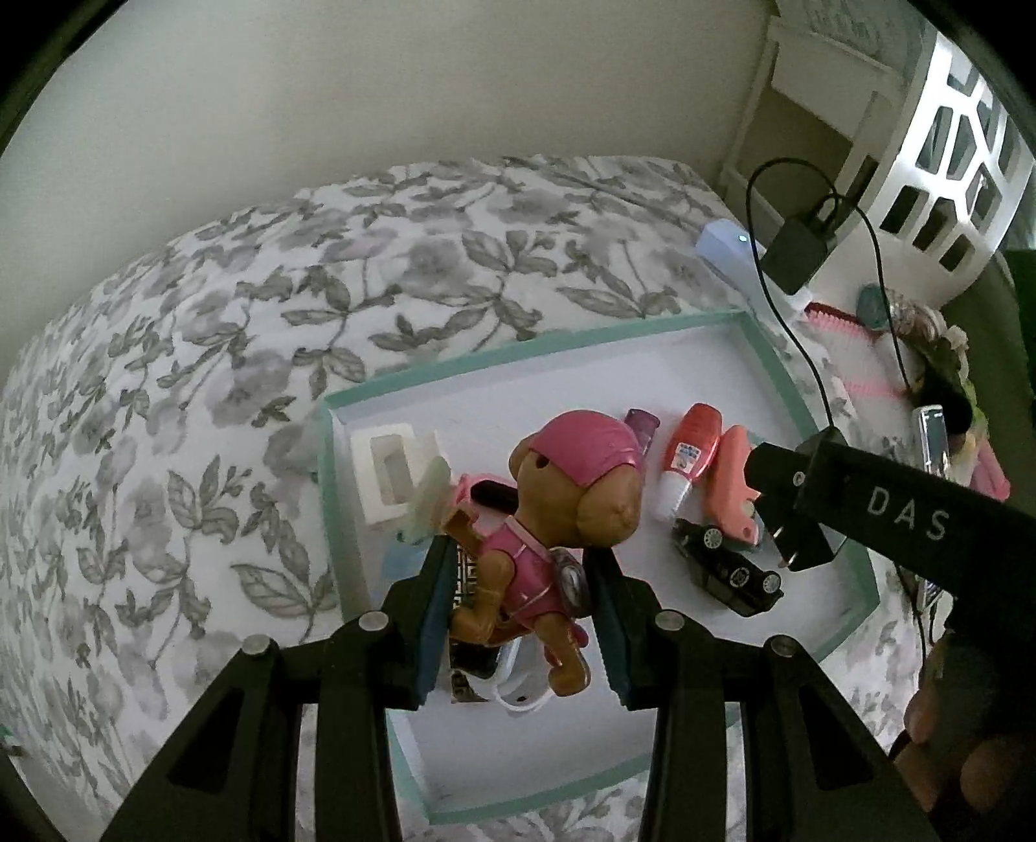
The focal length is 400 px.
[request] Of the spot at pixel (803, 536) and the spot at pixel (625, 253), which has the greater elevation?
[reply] The spot at pixel (803, 536).
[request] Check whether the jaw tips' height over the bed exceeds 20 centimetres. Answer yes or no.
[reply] No.
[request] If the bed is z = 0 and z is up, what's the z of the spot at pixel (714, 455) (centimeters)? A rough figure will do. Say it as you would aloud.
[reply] Two centimetres.
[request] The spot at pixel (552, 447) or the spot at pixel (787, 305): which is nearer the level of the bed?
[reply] The spot at pixel (787, 305).
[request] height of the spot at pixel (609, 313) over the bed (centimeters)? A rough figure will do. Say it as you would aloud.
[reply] Zero centimetres.
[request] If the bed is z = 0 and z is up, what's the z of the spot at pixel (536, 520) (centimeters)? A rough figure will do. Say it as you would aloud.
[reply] Ten centimetres.
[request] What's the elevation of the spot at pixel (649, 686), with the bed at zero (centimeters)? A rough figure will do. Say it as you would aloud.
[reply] Thirteen centimetres.
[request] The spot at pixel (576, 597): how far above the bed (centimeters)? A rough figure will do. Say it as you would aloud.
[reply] Ten centimetres.
